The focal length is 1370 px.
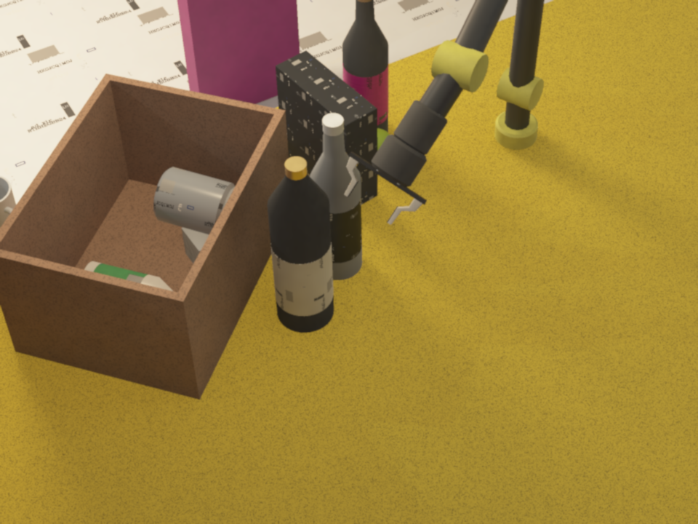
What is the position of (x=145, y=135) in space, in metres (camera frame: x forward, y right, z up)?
(2.204, -0.328, 0.203)

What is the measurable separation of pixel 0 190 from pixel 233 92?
1.653 meters

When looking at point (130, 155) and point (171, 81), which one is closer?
point (130, 155)

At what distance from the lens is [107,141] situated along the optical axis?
218.1 cm

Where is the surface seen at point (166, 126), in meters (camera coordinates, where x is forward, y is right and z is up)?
(2.172, -0.289, 0.215)

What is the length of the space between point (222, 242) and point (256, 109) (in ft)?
0.849

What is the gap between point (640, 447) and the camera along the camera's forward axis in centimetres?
192.0

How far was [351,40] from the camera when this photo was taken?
86.87 inches

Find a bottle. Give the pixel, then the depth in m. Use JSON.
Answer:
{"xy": [301, 250], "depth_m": 1.935}

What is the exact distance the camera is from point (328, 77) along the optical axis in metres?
2.173

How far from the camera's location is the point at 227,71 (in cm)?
370.6

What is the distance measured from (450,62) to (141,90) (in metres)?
0.540

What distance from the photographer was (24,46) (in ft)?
13.248

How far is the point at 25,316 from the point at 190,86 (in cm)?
186.2

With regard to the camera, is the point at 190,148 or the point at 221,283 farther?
the point at 190,148

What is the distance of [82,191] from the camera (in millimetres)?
2131

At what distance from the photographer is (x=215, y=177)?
2223 millimetres

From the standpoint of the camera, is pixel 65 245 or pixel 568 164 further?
pixel 568 164
